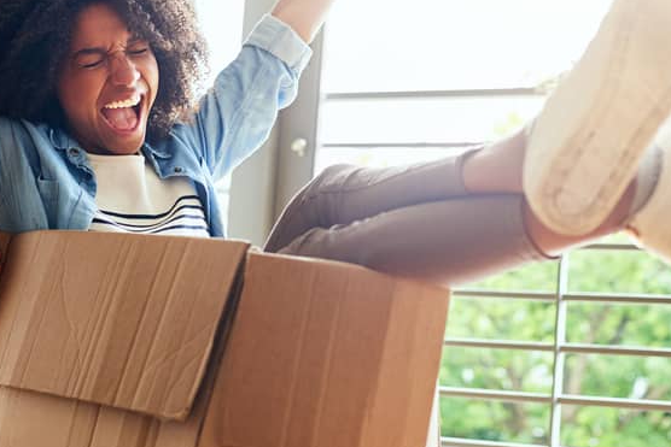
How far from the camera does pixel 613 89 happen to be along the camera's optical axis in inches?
43.5

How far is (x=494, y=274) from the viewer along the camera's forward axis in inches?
50.7

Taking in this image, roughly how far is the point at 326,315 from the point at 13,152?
1.95 feet

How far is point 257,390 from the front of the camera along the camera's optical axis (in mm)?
1180

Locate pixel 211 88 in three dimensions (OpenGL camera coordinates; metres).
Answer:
(-0.20, 0.22, -1.90)

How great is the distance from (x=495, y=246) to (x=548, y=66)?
3.96 metres

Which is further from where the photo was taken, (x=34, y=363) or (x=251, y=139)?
(x=251, y=139)

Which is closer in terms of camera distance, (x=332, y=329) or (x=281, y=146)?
(x=332, y=329)

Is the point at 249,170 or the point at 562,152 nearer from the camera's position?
the point at 562,152

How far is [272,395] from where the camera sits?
1.18 m

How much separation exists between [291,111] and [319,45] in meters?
0.21

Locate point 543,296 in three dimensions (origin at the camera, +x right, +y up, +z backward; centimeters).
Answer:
(60, -21, -338)

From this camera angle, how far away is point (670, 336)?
33.7 feet

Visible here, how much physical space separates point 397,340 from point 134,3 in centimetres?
76

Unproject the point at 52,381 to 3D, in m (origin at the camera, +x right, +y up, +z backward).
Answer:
(-0.32, -0.18, -1.37)

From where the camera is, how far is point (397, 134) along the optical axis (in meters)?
3.81

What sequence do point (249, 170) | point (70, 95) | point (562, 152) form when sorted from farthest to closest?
1. point (249, 170)
2. point (70, 95)
3. point (562, 152)

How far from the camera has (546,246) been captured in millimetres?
1209

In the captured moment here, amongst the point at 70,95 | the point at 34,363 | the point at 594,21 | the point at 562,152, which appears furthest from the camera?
the point at 594,21

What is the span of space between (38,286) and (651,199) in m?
0.73

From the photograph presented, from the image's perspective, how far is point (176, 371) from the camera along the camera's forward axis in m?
1.19

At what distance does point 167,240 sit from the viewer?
1.27 meters

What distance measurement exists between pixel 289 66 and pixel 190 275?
0.75 m
